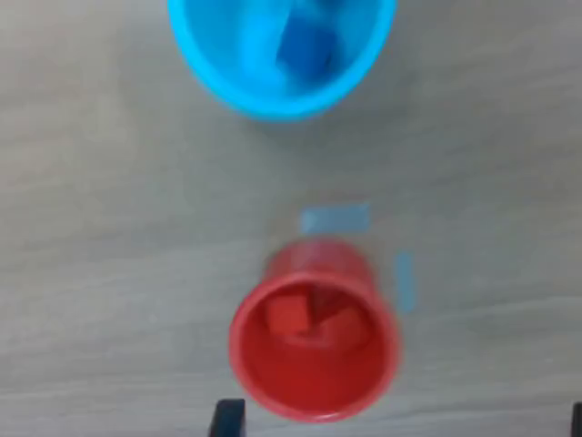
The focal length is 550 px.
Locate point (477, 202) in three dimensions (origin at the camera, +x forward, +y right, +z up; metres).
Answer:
(0.345, 0.116, 0.011)

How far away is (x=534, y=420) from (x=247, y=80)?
0.309 metres

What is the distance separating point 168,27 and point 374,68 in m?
0.120

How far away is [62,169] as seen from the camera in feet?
1.176

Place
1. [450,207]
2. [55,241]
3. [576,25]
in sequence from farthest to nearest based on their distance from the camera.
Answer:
[55,241] → [450,207] → [576,25]

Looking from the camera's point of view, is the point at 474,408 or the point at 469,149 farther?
the point at 474,408

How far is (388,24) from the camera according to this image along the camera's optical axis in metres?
0.243

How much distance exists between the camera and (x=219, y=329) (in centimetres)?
39.2

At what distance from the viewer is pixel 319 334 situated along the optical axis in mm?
378

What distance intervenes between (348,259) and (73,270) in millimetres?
192

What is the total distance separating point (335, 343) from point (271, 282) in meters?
0.104

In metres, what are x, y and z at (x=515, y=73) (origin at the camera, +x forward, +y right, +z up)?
(0.316, 0.127, 0.083)

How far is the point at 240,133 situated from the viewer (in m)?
0.341

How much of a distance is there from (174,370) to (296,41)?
0.250 m

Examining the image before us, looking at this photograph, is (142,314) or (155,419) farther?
(155,419)

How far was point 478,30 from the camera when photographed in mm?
309

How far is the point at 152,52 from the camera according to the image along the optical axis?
32.7 cm

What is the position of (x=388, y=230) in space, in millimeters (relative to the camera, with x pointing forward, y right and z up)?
(356, 63, -7)

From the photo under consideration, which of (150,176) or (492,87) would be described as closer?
(492,87)

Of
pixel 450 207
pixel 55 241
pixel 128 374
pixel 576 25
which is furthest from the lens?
pixel 128 374

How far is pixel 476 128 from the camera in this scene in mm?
329

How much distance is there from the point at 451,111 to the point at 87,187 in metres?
0.231

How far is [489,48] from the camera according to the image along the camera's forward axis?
12.30 inches
